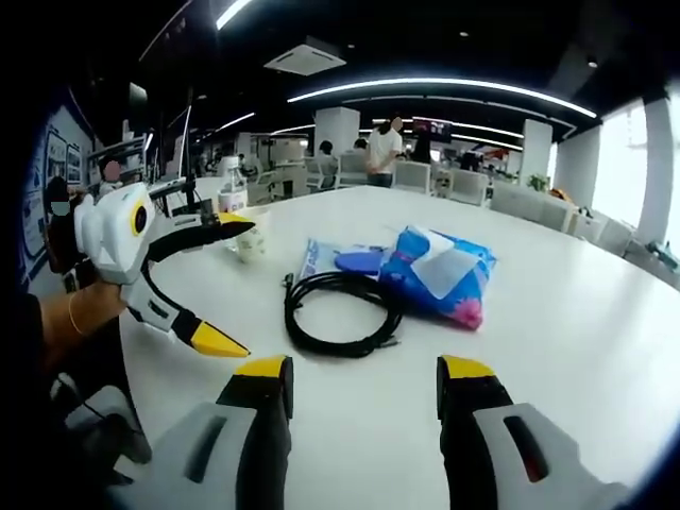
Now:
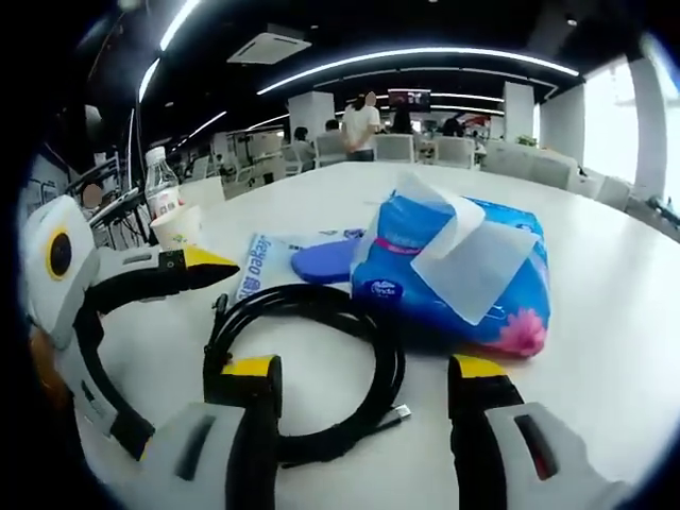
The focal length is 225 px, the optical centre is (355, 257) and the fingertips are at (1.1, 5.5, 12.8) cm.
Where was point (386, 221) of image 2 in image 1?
[401, 243]
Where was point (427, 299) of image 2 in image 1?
[417, 284]
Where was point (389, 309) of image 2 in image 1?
[397, 287]
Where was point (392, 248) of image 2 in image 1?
[402, 257]
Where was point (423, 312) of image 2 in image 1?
[414, 291]
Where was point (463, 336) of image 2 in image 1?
[434, 307]
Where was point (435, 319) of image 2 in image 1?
[420, 295]
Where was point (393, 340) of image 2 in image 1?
[399, 306]
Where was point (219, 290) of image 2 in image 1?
[287, 271]
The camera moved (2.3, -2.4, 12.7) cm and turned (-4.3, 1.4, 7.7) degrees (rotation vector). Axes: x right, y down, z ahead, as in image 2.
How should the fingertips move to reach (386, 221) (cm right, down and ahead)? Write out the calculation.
Match in image 1: (401, 243)
Lens distortion: small
Without the rotation = (401, 243) rotated by (4.3, -1.4, -7.7) degrees = (392, 220)
Parallax in x = 392 - 386 = 6 px, too small to triangulate
Estimated depth ~ 17.1 cm
Right of the camera = (x - centre x) * depth / focal length = (386 - 355) * 17.1 / 225 = 2.4 cm
Down from the camera = (y - centre y) * depth / focal length = (221 - 257) * 17.1 / 225 = -2.7 cm
From the fingertips = (right, down, depth) - fingertips = (2.4, -2.7, 17.1) - (1.1, 5.5, 12.8) = (1.3, -8.2, 4.3) cm
Between the fingers? no
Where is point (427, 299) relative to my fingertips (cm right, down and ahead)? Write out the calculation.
Match in image 1: (417, 284)
Lens distortion: small
Without the rotation = (417, 284) rotated by (4.3, -1.4, -7.7) degrees = (413, 259)
Parallax in y = 259 - 299 = -40 px
Pixels from centre = 259 - 257 = 2 px
Depth = (focal length * move down - pixels from centre * move ahead) / parallax = (225 * (-2.4) - 2 * 12.7) / (-40) = (-540 - 25.4) / (-40) = -565.4 / (-40) = 14.1 cm
Right of the camera ~ 4.7 cm
Down from the camera ~ 2.7 cm
From the fingertips = (right, down, depth) - fingertips = (4.7, 2.7, 14.1) - (1.1, 5.5, 12.8) = (3.6, -2.8, 1.3) cm
Between the fingers? no
